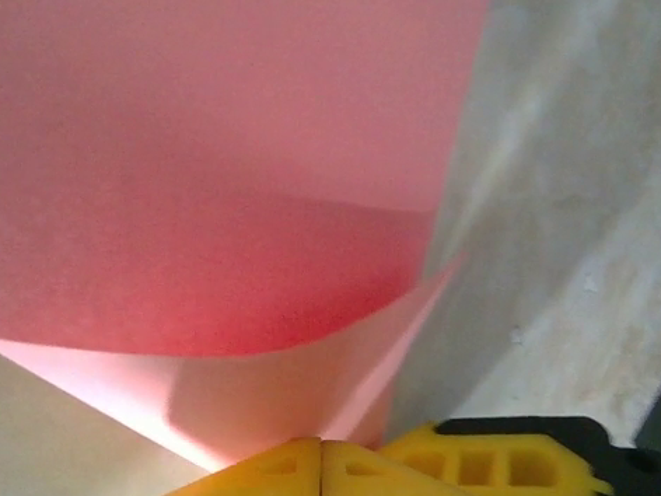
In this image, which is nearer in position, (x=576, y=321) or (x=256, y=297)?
(x=256, y=297)

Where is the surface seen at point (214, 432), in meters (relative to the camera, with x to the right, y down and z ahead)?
(-0.021, 0.033, 0.098)

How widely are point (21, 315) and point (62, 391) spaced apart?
0.047 ft

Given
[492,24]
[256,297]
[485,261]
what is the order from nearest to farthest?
[256,297] < [492,24] < [485,261]

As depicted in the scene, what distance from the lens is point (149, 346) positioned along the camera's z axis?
0.085 m

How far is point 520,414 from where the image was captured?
0.203m

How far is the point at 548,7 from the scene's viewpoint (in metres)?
0.141

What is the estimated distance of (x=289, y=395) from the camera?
10.9 cm

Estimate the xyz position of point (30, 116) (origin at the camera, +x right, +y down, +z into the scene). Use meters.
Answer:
(-0.037, -0.016, 0.067)

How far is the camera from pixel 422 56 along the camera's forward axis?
11.3cm

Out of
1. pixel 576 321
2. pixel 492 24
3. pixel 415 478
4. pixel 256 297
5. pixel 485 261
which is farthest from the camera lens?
pixel 576 321

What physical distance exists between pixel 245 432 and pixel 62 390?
36 millimetres

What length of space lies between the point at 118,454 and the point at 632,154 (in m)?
0.200

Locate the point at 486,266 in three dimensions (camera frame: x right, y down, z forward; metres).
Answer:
(0.044, 0.005, 0.155)

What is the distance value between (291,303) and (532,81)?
9.1 centimetres

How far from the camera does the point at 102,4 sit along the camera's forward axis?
0.070 meters

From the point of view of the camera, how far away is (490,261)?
0.156 metres

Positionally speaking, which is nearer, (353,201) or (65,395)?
(65,395)

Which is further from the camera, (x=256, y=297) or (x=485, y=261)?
(x=485, y=261)

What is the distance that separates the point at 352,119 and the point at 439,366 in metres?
0.079

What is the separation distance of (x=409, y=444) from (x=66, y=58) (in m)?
0.108

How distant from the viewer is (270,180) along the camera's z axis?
9.3cm

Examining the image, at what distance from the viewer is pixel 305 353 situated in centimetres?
10.9
